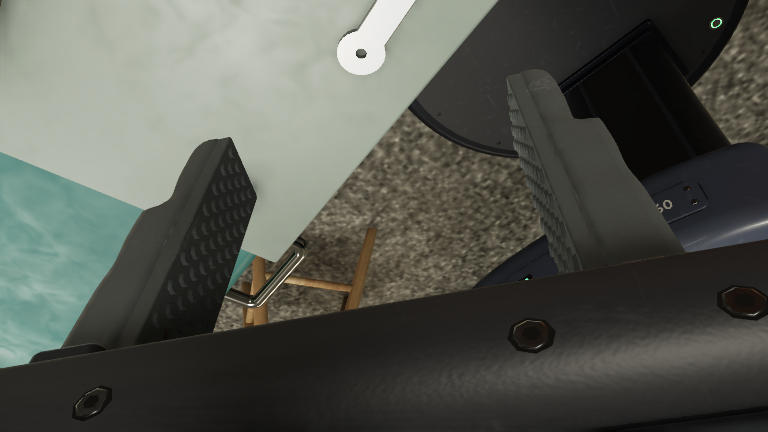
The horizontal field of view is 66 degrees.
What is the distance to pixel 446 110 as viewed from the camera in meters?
1.031

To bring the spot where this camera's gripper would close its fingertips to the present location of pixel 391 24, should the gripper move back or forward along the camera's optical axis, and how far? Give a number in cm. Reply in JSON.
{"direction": "forward", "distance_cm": 20.0}

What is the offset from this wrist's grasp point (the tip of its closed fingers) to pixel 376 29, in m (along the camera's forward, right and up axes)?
(0.202, -0.002, 0.093)

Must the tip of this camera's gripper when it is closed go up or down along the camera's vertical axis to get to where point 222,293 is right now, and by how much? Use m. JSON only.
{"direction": "down", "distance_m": 0.037}

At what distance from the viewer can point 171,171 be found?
1.431 ft

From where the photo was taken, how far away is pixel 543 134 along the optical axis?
0.386 ft

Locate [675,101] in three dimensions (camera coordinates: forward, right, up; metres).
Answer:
(0.811, 0.399, 0.157)

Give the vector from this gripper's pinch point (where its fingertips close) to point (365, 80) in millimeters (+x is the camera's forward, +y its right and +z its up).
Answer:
(231, -9, 68)

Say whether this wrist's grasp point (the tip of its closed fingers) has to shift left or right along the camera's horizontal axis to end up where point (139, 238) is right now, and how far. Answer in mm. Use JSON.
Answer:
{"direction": "left", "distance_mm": 47}

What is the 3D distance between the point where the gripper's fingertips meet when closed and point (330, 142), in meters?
0.270

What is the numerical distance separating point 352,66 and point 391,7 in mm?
45

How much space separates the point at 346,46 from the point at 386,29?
0.027m

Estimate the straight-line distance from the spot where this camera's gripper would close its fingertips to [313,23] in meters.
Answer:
0.228

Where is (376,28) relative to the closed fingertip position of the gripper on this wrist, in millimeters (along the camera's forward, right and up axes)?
(202, -2, 93)

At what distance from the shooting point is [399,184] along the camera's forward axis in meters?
1.489

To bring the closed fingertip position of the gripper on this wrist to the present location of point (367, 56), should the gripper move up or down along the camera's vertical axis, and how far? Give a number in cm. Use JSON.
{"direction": "up", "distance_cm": 8.0}

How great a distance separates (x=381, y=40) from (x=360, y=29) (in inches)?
0.57

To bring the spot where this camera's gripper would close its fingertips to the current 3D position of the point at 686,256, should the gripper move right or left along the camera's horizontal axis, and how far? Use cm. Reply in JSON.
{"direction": "right", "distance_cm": 3.6}

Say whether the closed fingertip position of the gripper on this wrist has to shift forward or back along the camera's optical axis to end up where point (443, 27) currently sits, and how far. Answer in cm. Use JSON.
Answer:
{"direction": "forward", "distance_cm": 20.6}

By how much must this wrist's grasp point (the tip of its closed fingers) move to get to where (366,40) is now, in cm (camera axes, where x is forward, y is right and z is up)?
(20.7, -0.8, 8.7)
